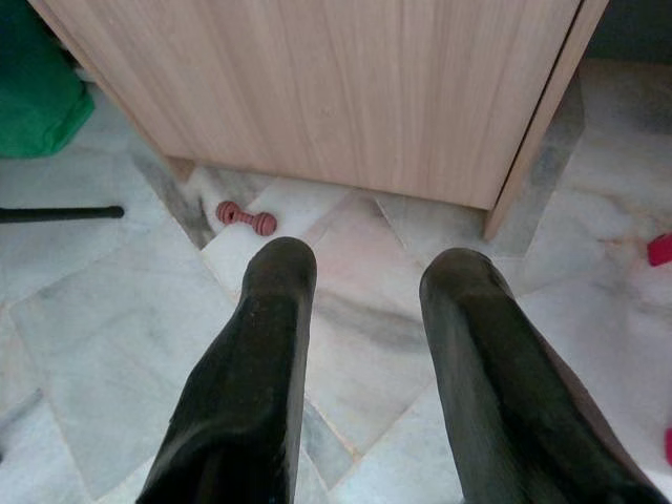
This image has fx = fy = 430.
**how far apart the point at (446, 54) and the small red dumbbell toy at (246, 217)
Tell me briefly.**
~456mm

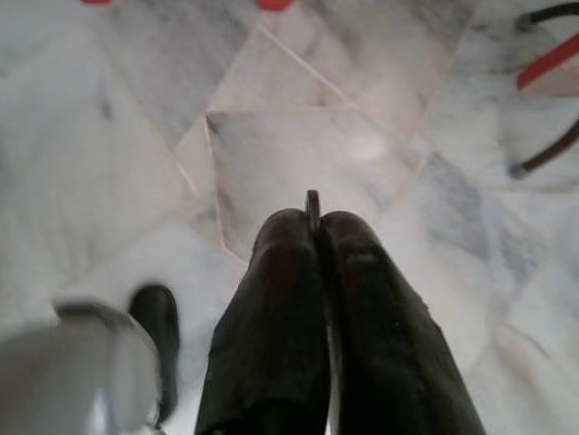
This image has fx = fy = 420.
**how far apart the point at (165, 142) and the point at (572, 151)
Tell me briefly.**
~722mm

